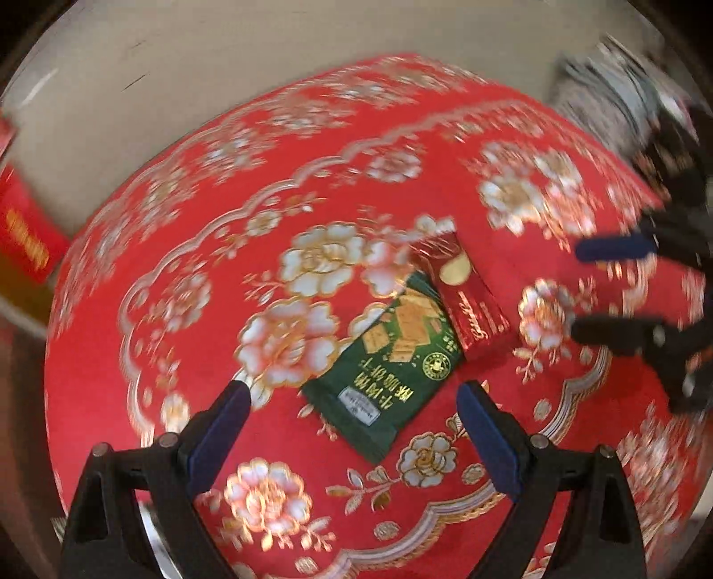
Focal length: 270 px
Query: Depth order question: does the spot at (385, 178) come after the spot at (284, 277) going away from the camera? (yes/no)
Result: Yes
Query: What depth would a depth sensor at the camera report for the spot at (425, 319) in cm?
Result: 13.9
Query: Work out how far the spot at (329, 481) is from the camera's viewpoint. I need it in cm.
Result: 11.8
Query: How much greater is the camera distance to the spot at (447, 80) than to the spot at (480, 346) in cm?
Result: 17.7
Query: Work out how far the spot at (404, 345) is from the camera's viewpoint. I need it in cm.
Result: 13.4
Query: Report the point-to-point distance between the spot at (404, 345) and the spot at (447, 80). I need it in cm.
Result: 43.1
